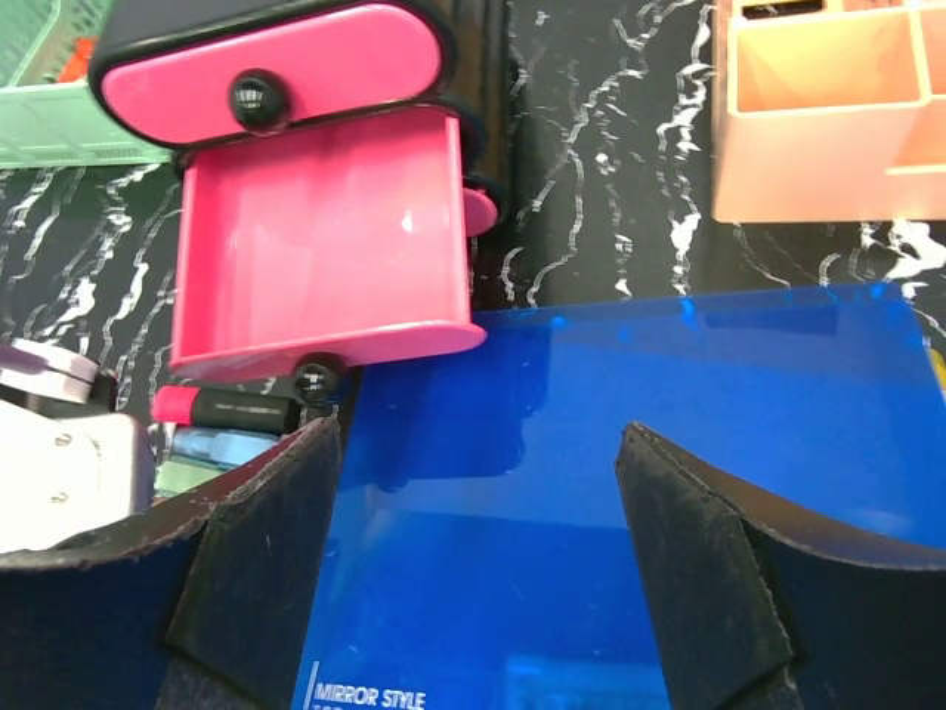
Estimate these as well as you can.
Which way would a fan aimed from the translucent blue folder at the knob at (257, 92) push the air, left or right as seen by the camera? Left.
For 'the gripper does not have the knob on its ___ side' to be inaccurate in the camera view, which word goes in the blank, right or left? Left.
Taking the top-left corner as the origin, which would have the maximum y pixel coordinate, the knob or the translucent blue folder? The translucent blue folder.
